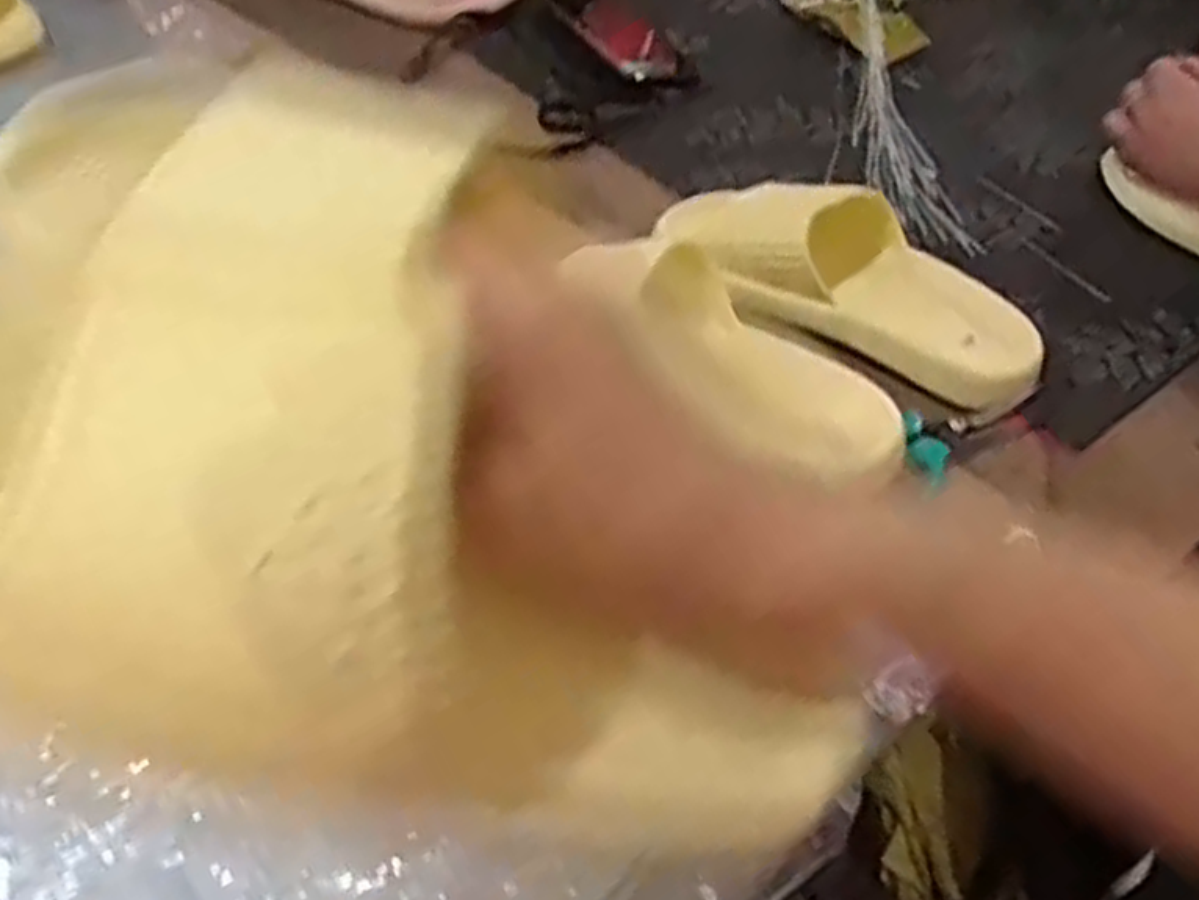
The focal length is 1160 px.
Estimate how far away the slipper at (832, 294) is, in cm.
69.5
